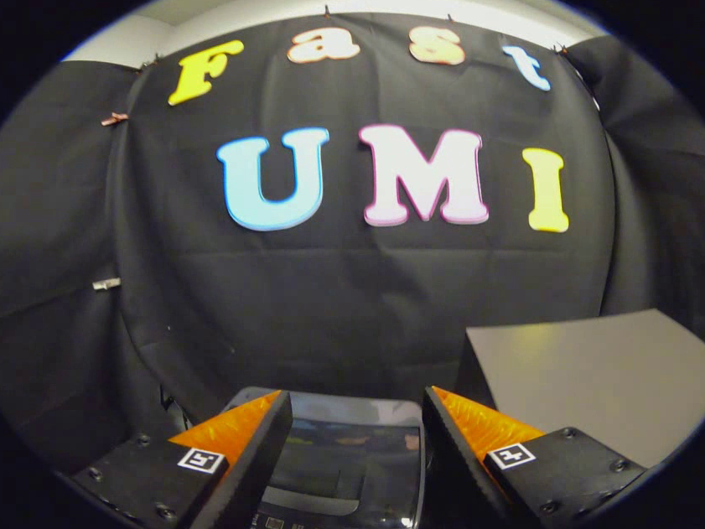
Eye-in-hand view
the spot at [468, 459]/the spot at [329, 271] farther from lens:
spot at [329, 271]
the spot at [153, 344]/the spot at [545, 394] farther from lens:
spot at [153, 344]
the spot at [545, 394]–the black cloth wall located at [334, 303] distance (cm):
61.1
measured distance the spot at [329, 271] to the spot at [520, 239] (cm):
56.2
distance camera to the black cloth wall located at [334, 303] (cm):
74.8
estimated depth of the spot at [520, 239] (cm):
69.5
